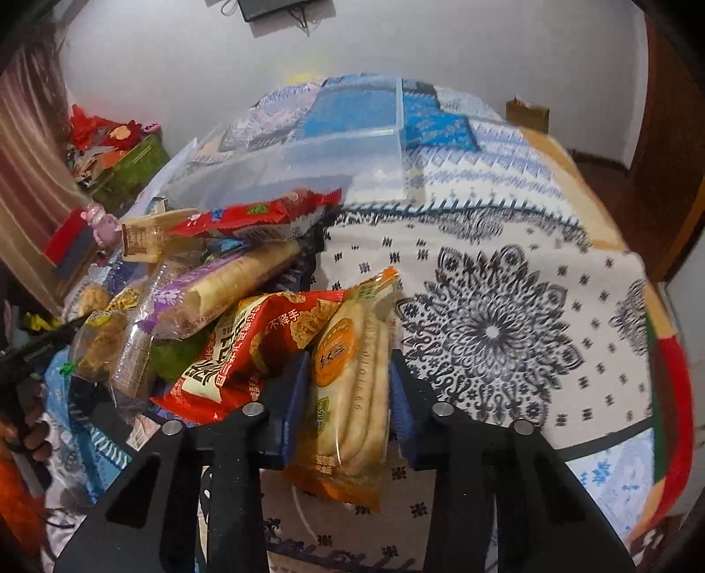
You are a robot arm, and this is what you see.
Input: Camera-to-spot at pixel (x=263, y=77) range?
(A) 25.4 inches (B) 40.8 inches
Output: B
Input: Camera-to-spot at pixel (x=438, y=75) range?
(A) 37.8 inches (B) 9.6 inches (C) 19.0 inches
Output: A
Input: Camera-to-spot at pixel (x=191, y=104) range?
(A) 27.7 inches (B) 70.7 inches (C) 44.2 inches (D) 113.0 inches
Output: C
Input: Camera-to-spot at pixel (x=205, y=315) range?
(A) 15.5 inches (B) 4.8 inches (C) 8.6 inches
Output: B
